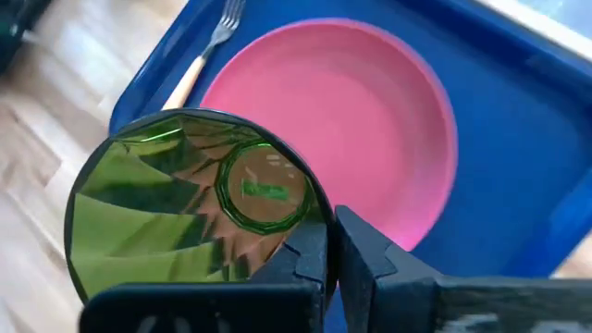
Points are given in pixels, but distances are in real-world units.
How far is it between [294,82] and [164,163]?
0.22 metres

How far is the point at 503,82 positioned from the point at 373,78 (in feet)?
0.40

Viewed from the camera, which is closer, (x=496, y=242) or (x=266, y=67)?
(x=496, y=242)

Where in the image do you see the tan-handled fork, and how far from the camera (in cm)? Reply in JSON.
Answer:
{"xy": [201, 56], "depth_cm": 35.1}

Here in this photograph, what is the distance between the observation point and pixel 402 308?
0.05 metres

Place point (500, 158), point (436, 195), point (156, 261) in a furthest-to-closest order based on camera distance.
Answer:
point (500, 158)
point (436, 195)
point (156, 261)

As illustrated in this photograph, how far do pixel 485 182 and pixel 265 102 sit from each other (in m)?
0.23

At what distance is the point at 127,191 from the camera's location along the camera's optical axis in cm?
12.3

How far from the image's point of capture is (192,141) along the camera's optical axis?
126 millimetres

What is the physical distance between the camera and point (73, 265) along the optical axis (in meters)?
0.11

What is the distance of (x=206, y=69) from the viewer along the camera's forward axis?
35.5 cm

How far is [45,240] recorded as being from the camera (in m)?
0.39

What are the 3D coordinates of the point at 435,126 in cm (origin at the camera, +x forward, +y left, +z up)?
(26.6, -11.8, 3.7)

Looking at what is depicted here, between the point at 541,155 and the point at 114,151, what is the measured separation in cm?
33.1

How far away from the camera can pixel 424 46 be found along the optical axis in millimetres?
303

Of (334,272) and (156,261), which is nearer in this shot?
(334,272)

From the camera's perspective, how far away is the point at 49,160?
402 millimetres

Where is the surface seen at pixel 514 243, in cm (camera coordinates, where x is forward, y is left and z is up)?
(27.0, -19.4, -7.0)
